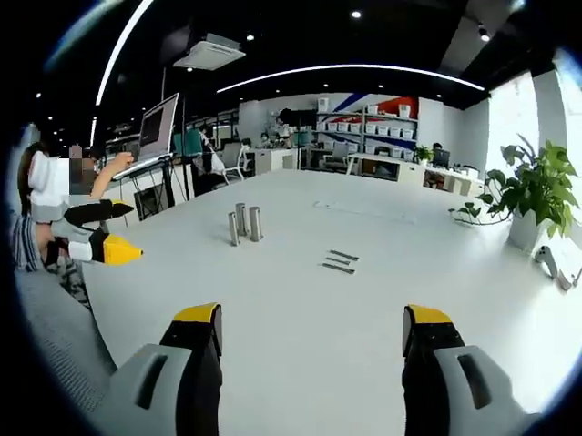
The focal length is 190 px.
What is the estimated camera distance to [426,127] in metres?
3.769

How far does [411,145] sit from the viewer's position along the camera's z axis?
4.079 meters

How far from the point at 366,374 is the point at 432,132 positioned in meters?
5.643

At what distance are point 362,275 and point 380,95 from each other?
5.863 metres

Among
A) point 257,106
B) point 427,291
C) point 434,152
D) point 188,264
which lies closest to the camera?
point 427,291

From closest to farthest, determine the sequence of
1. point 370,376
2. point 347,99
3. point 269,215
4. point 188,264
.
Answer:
point 370,376, point 188,264, point 269,215, point 347,99

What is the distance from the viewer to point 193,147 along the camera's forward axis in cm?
166.9

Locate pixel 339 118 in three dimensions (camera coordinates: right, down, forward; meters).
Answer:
(1.352, -2.878, 4.942)

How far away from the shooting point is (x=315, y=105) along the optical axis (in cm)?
512.6

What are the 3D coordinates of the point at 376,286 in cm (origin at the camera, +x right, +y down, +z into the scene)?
(12.2, 9.8, 24.5)

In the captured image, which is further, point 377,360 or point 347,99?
point 347,99

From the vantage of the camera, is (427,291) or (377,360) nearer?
(377,360)

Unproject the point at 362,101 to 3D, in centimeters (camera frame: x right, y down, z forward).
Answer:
(198.6, -338.7, 457.5)

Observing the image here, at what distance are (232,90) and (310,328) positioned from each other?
6775mm

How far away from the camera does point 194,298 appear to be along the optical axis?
0.740 feet

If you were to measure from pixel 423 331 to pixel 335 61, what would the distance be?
186.68 inches

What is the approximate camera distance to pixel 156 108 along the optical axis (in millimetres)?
608

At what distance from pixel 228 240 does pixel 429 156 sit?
10.945 ft

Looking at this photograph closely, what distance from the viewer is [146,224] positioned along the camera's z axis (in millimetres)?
452

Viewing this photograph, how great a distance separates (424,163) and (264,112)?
199.53 inches

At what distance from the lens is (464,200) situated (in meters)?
0.702

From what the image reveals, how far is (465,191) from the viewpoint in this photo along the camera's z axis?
2.097 metres
